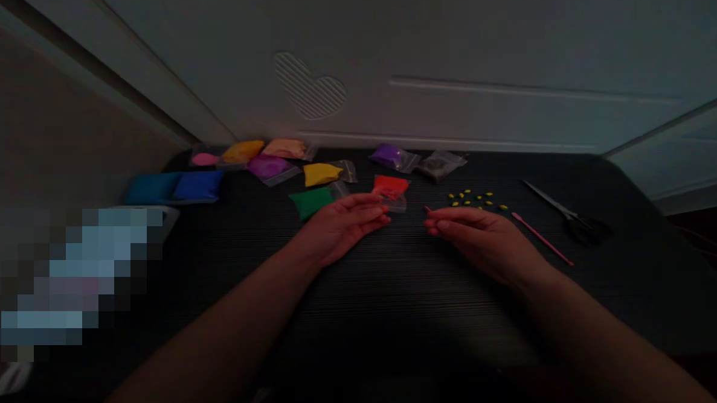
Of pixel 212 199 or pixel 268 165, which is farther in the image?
pixel 268 165

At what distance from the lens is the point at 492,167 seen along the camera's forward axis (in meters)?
0.300

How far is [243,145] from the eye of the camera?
0.314m

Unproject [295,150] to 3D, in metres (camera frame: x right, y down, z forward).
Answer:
(-0.095, -0.107, 0.316)

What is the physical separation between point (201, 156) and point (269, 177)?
0.122 meters

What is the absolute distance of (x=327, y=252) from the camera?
204 millimetres

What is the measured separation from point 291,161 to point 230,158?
7.9cm

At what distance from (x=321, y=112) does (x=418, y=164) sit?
0.173 meters

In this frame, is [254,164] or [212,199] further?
[254,164]

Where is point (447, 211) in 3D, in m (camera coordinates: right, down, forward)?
(0.087, 0.012, 0.175)

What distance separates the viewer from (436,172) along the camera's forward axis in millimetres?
290

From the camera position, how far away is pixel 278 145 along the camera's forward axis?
1.047 feet

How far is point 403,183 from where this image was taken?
282 millimetres

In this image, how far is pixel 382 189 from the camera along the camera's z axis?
0.904 ft

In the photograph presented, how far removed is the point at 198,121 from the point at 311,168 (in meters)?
0.181

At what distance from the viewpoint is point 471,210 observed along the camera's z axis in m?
0.172

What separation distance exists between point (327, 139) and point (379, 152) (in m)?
0.093

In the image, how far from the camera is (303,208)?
0.268 m

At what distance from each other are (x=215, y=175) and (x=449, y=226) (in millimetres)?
328

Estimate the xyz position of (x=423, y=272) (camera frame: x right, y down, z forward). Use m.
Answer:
(0.085, 0.123, 0.241)
